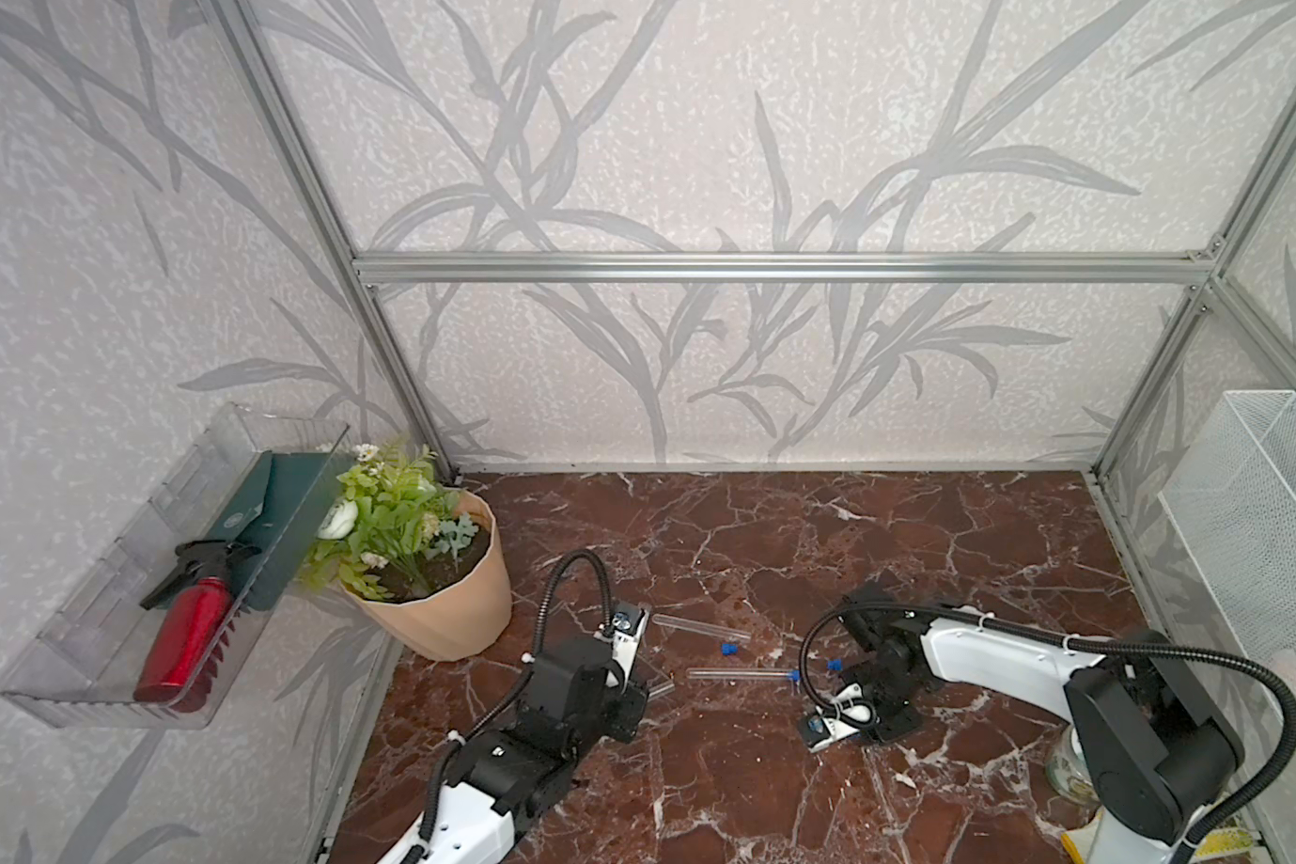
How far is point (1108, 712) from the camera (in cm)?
48.9
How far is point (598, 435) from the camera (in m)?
1.221
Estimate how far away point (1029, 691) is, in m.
0.576
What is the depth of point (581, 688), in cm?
61.2
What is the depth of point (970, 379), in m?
1.136
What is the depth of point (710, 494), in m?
1.199
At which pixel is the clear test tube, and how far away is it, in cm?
(711, 674), 97.2 cm
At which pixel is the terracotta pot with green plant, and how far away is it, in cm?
(425, 563), 95.3 cm
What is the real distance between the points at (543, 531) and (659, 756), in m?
0.444
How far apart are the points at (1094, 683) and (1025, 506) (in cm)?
73.0
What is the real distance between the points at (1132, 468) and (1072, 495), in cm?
11.3
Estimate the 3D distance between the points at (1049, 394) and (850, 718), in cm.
69.1
